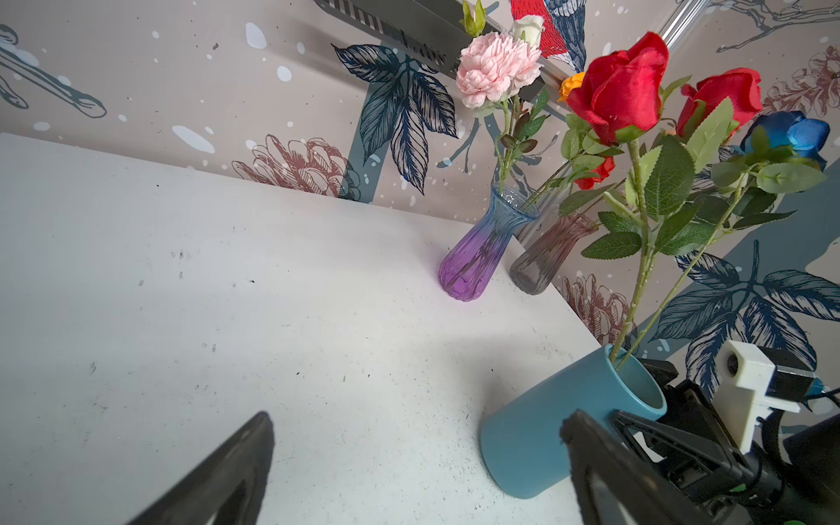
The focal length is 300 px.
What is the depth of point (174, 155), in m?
0.541
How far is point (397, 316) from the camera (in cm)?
51.7
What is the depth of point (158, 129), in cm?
50.9
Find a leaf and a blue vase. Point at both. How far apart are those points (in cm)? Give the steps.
Leaf: at (369, 61), depth ≈ 56.6 cm
Blue vase: at (523, 447), depth ≈ 35.5 cm
Gap in the image plane ≈ 60.6 cm
Depth gap = 56.6 − 35.5 = 21.1 cm
Total distance = √(gap in the image plane² + depth gap²) = √(60.6² + 21.1²) = 64.2 cm
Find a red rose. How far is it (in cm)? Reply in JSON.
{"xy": [736, 84], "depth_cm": 24.8}
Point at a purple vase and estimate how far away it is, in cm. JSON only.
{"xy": [468, 267], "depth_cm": 58.3}
